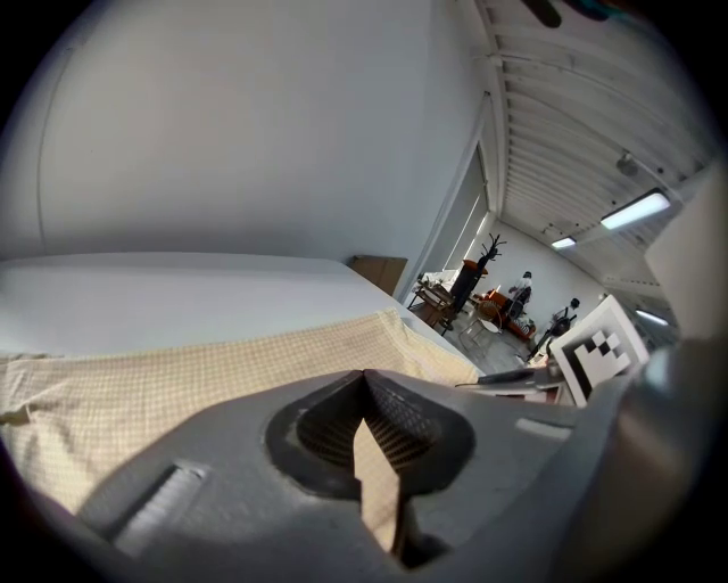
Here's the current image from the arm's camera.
<question>Farther one, point column 481, row 355 or point column 404, row 170?</question>
<answer>point column 481, row 355</answer>
<question>Camera-to-point column 319, row 195 range?</question>
<answer>52 cm</answer>
<question>Point column 258, row 277 nearer to the lens than point column 472, row 236? Return a boolean.</question>
<answer>true</answer>
<question>how far away is point column 485, row 326 from the camera in this shot</question>
<answer>236 cm</answer>
